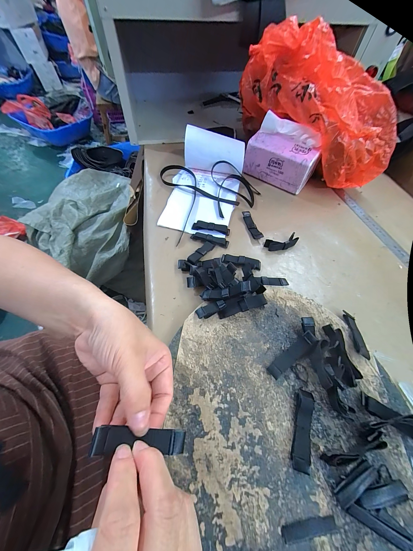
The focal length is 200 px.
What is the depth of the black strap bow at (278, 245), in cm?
35.8
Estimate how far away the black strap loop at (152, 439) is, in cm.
14.9
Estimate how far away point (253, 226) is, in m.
0.38
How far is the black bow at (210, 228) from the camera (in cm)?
37.3
